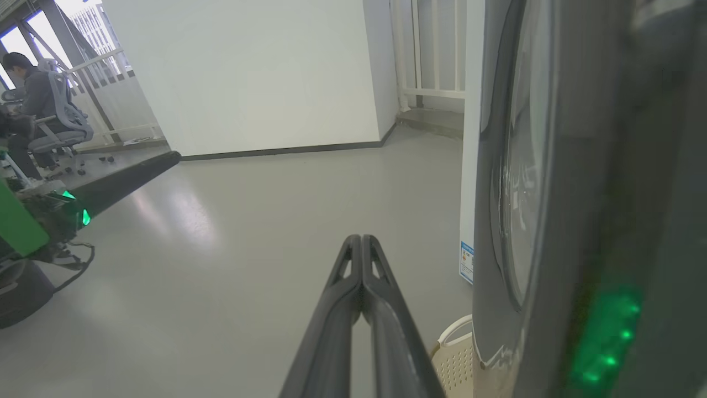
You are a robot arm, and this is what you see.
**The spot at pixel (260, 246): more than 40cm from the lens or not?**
Yes.

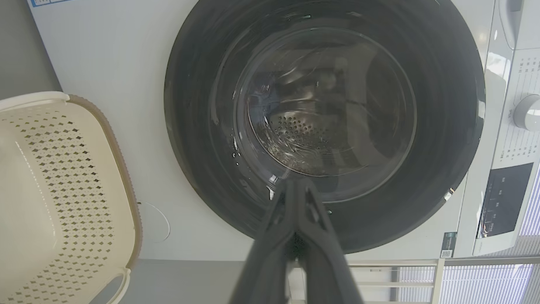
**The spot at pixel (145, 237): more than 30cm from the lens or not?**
Yes.

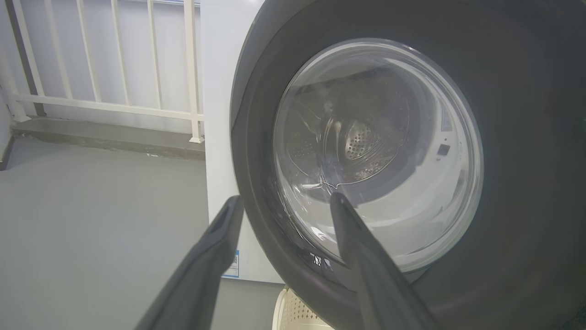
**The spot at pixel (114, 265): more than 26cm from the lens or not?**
Yes.

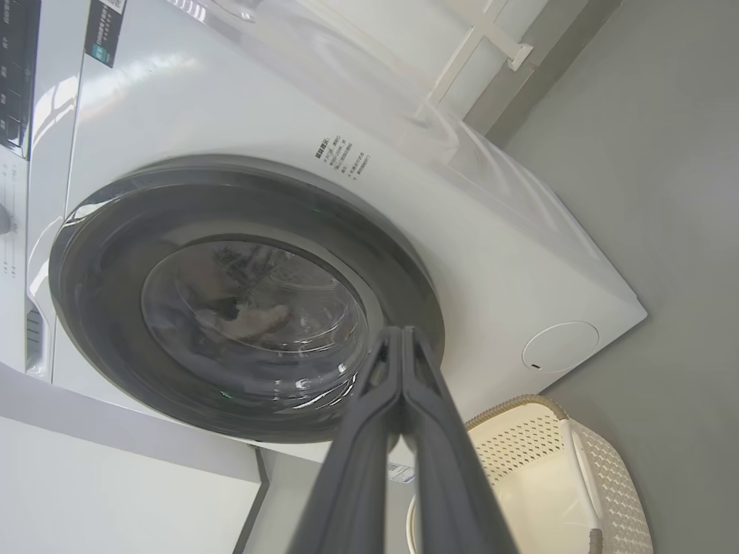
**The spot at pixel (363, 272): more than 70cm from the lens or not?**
No.

